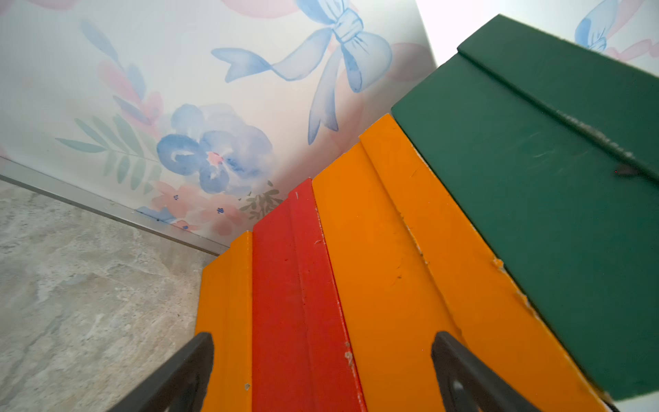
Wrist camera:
Operator: how far the shoeboxes @ 321,284 from gripper fingers
Tell me briefly.
Robot: My estimate: 4.9 inches.
